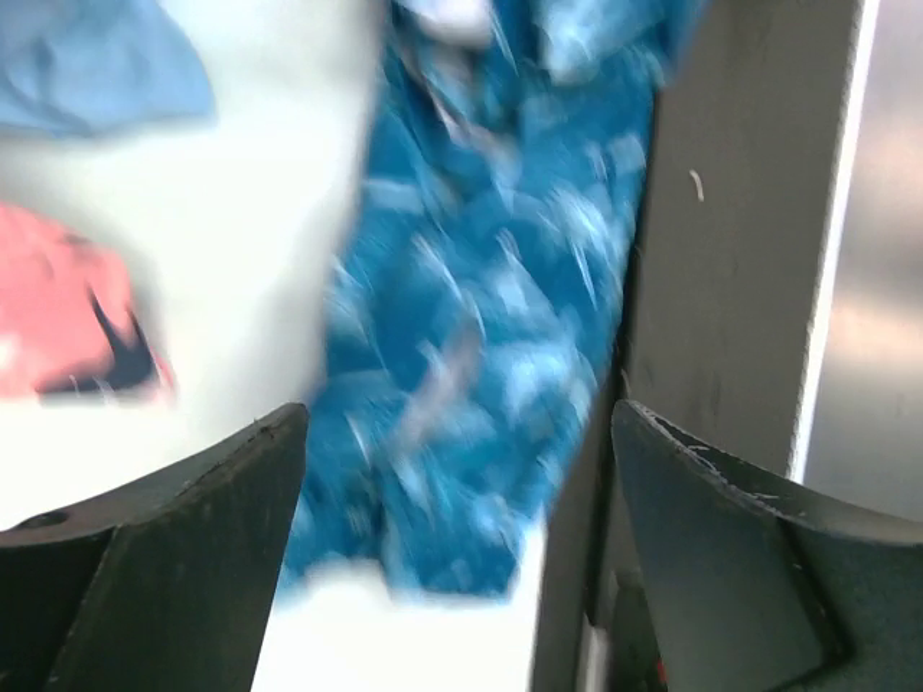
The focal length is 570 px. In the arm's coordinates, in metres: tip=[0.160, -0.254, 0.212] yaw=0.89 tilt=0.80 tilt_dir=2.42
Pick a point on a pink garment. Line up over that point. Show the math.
Pink garment: pixel (72, 339)
Where the gripper would land: (450, 359)
Offset right in the picture ≈ -0.218 m
Offset up in the picture ≈ 0.010 m
Picture right, in the arm's axes = (cos(yaw), sin(yaw)) = (cos(0.89), sin(0.89)) = (0.629, 0.777)
Picture up, in the arm's axes = (-sin(yaw), cos(yaw)) = (-0.777, 0.629)
Move = offset right · picture right + offset up · picture up = -0.218 · (0.629, 0.777) + 0.010 · (-0.777, 0.629) = (-0.145, -0.163) m
Goal = tip + move = (0.160, -0.254) + (-0.145, -0.163) = (0.015, -0.417) m
Length of the move = √((-0.145)² + (-0.163)²) = 0.218 m
Already lined up (within 0.02 m)? 0.218 ≥ 0.02, so no
